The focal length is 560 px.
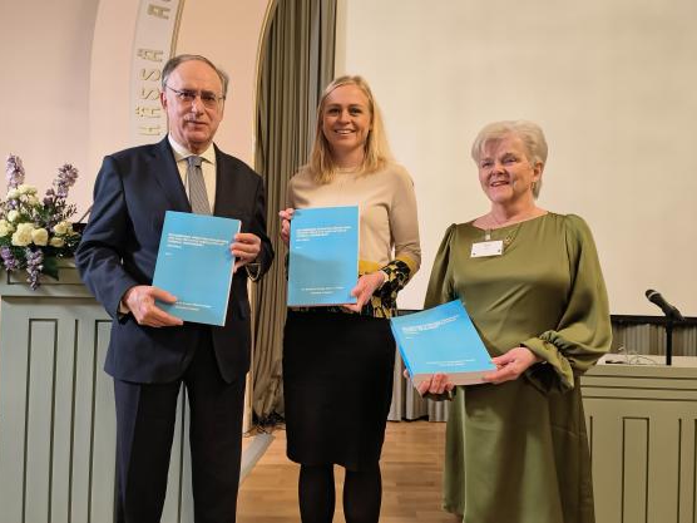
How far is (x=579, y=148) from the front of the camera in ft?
14.2

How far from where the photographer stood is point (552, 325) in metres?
1.44

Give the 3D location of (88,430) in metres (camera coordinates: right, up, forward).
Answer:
(-0.86, -0.56, 1.86)

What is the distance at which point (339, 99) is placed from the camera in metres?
1.61

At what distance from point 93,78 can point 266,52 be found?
4.01ft

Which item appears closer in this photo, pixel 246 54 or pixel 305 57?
pixel 246 54

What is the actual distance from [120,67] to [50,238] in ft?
7.85

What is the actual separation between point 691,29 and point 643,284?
1.96m

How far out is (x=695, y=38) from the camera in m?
4.28

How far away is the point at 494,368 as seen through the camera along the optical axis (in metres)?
1.31

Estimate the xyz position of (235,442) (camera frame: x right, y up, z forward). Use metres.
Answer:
(-0.30, -0.47, 1.47)

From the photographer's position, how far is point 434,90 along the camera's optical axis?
4.37 meters

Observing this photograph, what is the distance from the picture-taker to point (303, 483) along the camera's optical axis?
1651 millimetres

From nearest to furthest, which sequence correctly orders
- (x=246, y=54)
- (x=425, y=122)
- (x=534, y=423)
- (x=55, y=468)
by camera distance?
(x=534, y=423) < (x=55, y=468) < (x=246, y=54) < (x=425, y=122)

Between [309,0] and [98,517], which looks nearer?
[98,517]

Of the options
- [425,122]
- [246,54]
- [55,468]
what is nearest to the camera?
[55,468]

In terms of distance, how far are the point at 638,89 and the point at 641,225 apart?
1.03 meters

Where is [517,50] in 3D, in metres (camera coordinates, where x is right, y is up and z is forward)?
(1.29, 1.62, 4.34)

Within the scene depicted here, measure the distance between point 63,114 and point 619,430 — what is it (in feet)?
14.1

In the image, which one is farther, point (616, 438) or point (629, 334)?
point (629, 334)

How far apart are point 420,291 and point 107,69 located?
2.71 meters

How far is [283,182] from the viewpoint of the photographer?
4342 mm

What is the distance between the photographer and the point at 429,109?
4373mm
